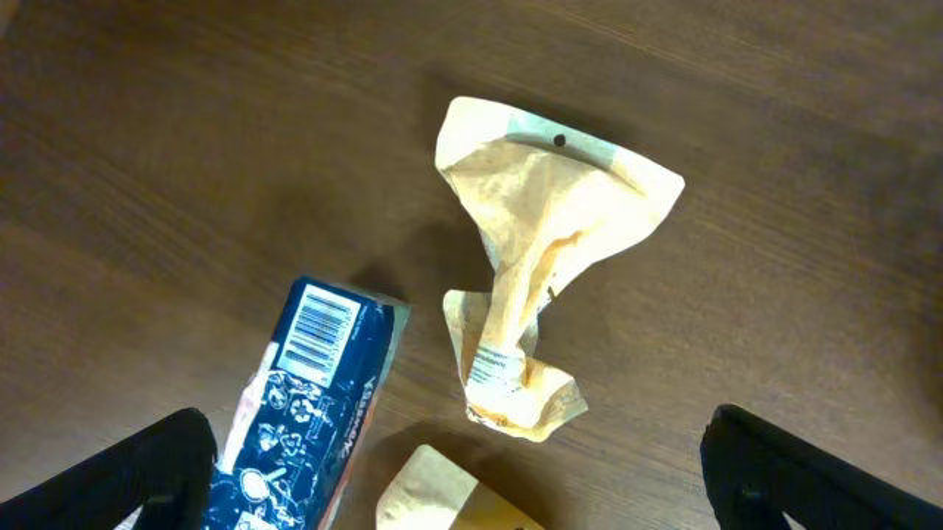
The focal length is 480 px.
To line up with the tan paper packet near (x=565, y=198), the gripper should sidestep right.
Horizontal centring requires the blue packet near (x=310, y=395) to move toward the right.
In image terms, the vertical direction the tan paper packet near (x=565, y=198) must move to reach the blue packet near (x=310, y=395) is down.
